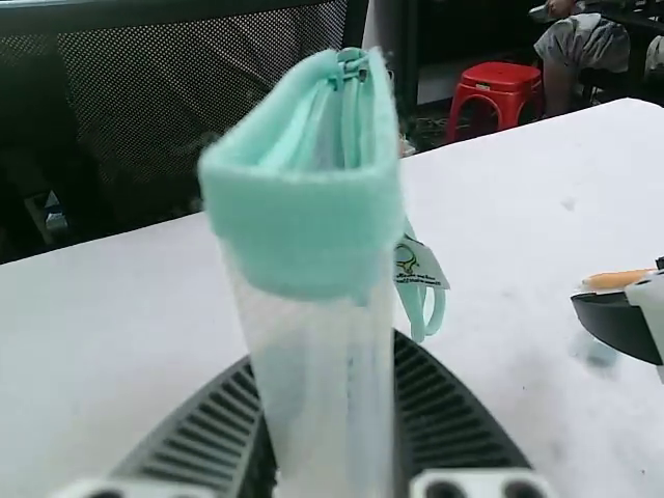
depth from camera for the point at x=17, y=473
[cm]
26.9 cm.
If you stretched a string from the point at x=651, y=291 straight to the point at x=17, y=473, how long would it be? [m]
0.333 m.
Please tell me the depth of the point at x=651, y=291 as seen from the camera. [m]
0.167 m.
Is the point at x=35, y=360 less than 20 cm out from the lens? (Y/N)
N.
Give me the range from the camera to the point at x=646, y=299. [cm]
16.8 cm.
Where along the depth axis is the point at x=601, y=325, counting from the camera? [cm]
19.2 cm.
